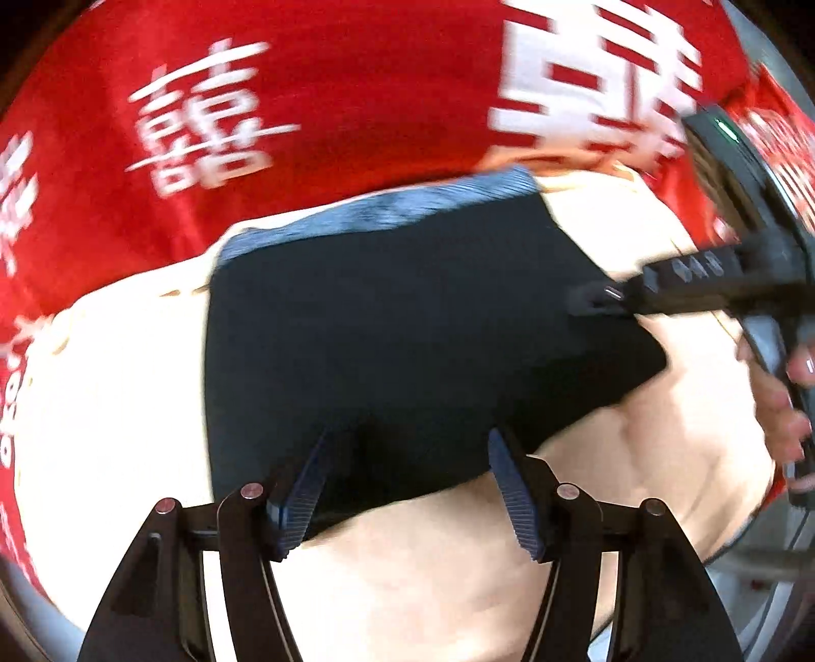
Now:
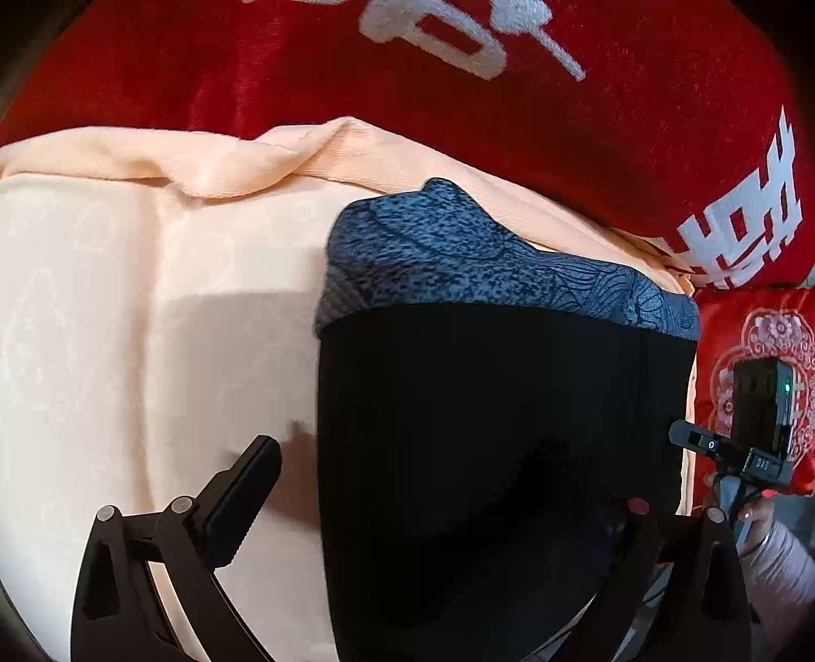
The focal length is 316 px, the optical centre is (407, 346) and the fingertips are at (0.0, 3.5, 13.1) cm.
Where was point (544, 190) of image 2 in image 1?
[383, 185]
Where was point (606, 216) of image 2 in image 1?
[449, 166]
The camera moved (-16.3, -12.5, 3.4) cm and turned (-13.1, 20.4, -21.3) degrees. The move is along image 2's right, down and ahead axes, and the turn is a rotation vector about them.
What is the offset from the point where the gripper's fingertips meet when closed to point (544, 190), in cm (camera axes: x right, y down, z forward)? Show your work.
Same point in image 1: (383, 185)
Lens distortion: too large to triangulate
Estimated depth ~ 19.8 cm
Right of the camera ~ 10.1 cm
Down from the camera ~ -11.5 cm
Offset = (right, down, depth) - fingertips = (10.1, -11.5, 19.8) - (0.0, 3.5, 13.1) = (10.1, -15.0, 6.7) cm
Would closing now pinch that exact spot? no
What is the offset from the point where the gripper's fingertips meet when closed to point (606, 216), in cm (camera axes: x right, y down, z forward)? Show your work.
Same point in image 1: (449, 166)
Lens distortion: too large to triangulate
Estimated depth ~ 21.4 cm
Right of the camera ~ 17.0 cm
Down from the camera ~ -11.1 cm
Offset = (right, down, depth) - fingertips = (17.0, -11.1, 21.4) - (0.0, 3.5, 13.1) = (17.0, -14.6, 8.3) cm
Would closing now pinch that exact spot? no
